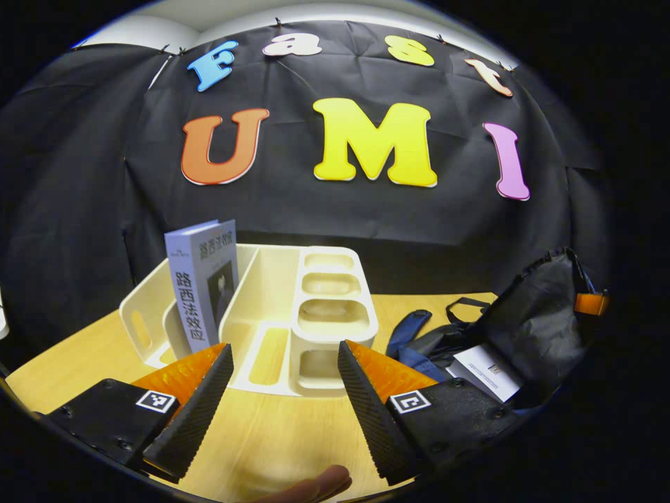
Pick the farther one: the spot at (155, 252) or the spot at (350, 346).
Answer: the spot at (155, 252)
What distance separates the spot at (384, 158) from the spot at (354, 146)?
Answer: 9.0 centimeters
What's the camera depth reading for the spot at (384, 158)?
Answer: 55.4 centimeters
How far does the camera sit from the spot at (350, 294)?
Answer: 30.3 centimeters
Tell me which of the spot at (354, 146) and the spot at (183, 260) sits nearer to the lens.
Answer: the spot at (183, 260)
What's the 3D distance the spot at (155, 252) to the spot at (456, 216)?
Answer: 100.0 centimeters
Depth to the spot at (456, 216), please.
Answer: 57.2 centimeters
